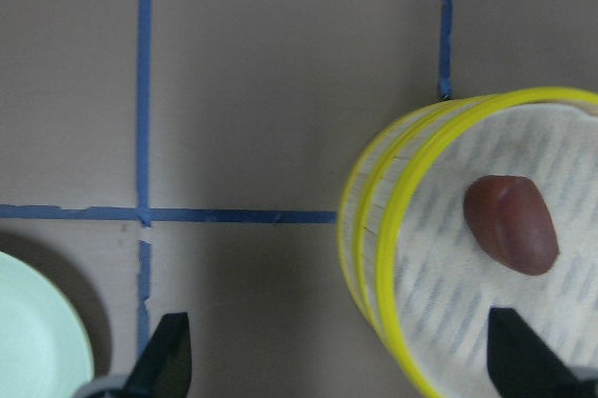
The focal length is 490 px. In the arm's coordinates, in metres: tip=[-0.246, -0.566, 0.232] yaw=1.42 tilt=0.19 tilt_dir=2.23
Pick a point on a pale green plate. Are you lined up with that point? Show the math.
Pale green plate: pixel (24, 349)
Spot straight below the gripper: (277, 225)
Offset right in the image ≈ -0.196 m
Offset up in the image ≈ -0.087 m
Image right, in the arm's axes = (cos(yaw), sin(yaw)) = (cos(1.42), sin(1.42)) = (0.150, 0.989)
Image up, in the arm's axes = (-sin(yaw), cos(yaw)) = (-0.989, 0.150)
Move = offset right × image right + offset up × image up = -0.196 × (0.150, 0.989) + (-0.087) × (-0.989, 0.150) = (0.057, -0.207) m
New position = tip + move = (-0.246, -0.566) + (0.057, -0.207) = (-0.189, -0.773) m
Length of the move = √(0.057² + (-0.207)²) = 0.215 m
Lined up (within 0.02 m)? 0.215 ≥ 0.02, so no
